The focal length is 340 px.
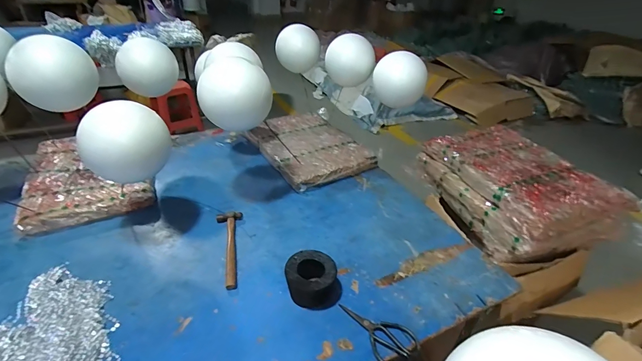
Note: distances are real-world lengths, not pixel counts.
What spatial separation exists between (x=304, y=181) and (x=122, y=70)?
28.72 inches

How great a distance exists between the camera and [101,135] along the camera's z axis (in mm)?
795

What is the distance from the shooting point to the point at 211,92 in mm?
856

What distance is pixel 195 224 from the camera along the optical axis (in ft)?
3.37

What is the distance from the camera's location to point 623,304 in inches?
34.17

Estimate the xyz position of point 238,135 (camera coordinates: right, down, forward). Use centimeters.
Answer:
(-38.5, -20.8, 158.8)

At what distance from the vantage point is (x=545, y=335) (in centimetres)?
32.3

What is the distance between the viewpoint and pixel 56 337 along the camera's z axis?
0.68 m

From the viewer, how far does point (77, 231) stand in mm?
969

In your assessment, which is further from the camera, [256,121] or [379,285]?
[256,121]

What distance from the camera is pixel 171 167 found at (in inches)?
49.59

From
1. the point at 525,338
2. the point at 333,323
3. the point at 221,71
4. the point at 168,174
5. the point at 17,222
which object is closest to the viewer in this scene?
the point at 525,338

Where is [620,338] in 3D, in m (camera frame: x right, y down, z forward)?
(0.633, 0.333, 0.717)

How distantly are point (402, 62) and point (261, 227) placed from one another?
0.76m

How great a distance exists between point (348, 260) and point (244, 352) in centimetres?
34.8

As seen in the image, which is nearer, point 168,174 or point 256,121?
point 256,121

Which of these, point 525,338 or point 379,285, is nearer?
point 525,338

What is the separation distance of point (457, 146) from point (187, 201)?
3.118 feet

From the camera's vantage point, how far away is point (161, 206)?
109.3cm

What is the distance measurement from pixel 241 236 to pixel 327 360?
1.412 ft

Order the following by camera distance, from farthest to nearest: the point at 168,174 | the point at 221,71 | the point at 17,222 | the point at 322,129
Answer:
the point at 322,129 > the point at 168,174 > the point at 17,222 > the point at 221,71

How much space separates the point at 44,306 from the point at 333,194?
31.91 inches

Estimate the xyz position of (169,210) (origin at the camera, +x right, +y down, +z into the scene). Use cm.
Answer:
(-48.2, 9.6, 107.8)
